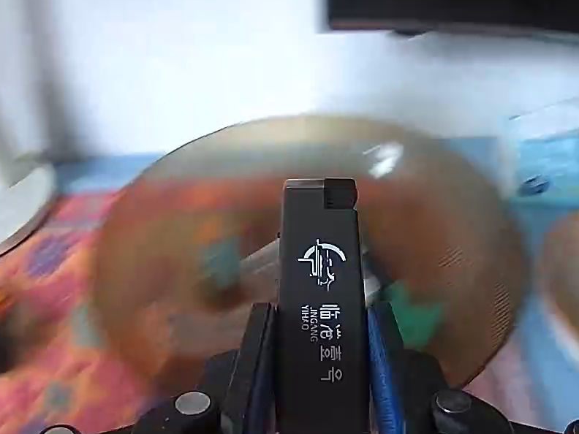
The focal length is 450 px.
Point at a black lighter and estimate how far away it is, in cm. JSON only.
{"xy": [322, 305], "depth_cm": 11.6}
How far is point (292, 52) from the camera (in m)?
0.432
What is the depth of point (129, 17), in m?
0.396
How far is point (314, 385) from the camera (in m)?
0.104
